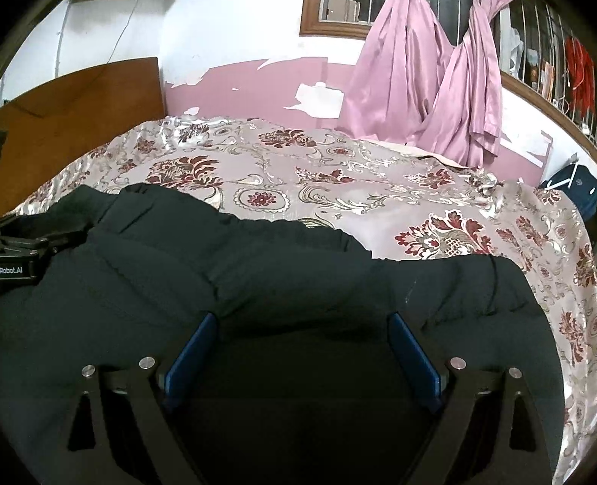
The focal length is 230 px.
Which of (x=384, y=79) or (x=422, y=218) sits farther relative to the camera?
(x=384, y=79)

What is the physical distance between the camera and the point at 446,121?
71.2cm

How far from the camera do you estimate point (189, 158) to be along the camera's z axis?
437 mm

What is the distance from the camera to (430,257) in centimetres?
25.3

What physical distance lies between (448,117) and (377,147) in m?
0.390

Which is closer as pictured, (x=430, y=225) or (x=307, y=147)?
(x=430, y=225)

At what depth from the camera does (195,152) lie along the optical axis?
46.1 cm

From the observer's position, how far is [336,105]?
90.2 cm

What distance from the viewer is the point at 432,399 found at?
2.26 inches

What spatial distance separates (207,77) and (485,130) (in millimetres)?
1364

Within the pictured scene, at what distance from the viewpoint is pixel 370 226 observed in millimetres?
299

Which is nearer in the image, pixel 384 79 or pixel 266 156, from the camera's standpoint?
pixel 266 156

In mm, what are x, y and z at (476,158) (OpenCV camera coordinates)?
(751, -366, 739)

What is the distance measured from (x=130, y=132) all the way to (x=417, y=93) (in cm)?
131.3

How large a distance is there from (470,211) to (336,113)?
807mm

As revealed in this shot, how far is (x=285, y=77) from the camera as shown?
2.912ft

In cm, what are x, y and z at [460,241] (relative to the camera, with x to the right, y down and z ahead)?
(22.0, -0.4, 26.6)
